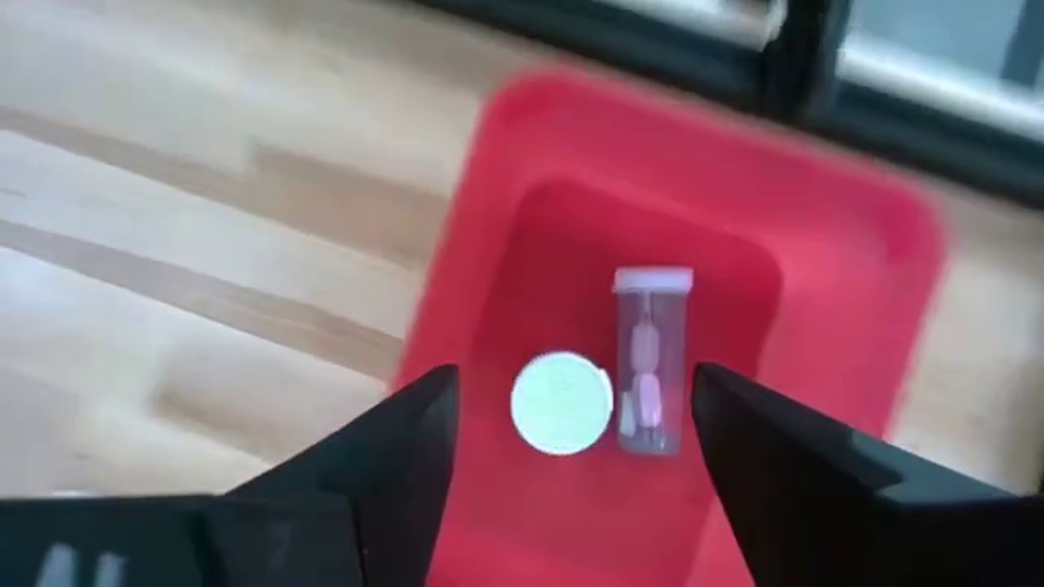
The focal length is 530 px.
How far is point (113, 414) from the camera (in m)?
0.202
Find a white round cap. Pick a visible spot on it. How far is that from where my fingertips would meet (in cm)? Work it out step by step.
Where the fingertips would meet: pixel (584, 382), depth: about 10.9 cm
White round cap: pixel (661, 279), depth: about 18.9 cm
Forward = object depth - fingertip depth = 18.9 - 10.9 = 8.0 cm
Right of the fingertips: about 3.5 cm
Down from the fingertips: about -2.3 cm
Distance = sqrt(forward^2 + right^2 + down^2) = sqrt(8.0^2 + 3.5^2 + (-2.3)^2) = 9.0 cm
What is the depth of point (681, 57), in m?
0.193
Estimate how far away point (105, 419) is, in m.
0.202
